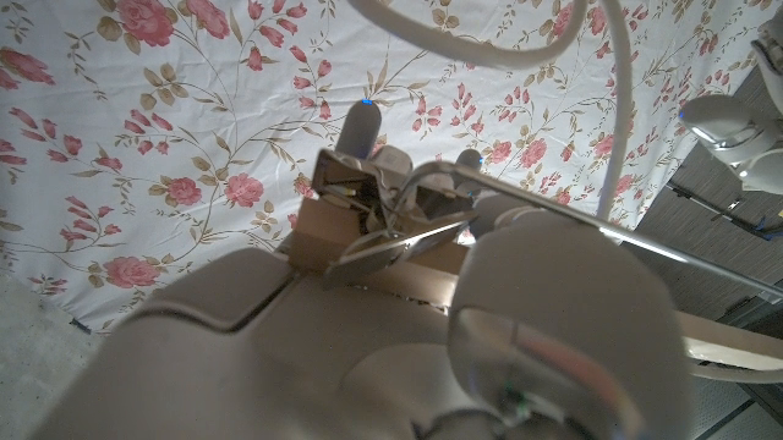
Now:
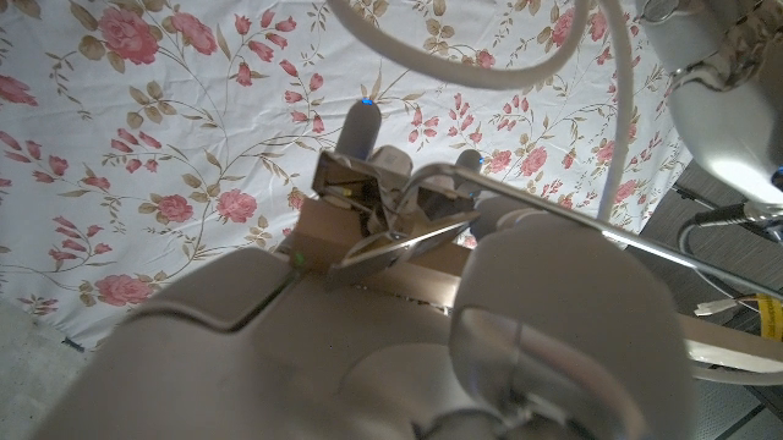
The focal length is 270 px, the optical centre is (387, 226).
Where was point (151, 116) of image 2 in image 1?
[163, 98]
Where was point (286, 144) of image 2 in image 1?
[294, 130]
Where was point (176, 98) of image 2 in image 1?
[189, 81]
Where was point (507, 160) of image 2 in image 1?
[507, 151]
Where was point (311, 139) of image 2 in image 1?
[318, 125]
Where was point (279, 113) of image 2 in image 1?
[287, 98]
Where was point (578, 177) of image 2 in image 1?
[575, 170]
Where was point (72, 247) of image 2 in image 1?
[83, 227]
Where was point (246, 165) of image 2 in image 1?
[254, 149]
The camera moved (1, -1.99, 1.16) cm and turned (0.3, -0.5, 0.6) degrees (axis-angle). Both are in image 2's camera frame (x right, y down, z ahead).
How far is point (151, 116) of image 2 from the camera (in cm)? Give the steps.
In image 1: (163, 98)
Lens distortion: small, but non-square pixels can throw off triangulation
Depth: about 33.7 cm
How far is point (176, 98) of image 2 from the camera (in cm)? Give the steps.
In image 1: (189, 81)
Lens distortion: small, but non-square pixels can throw off triangulation
Depth: about 33.5 cm
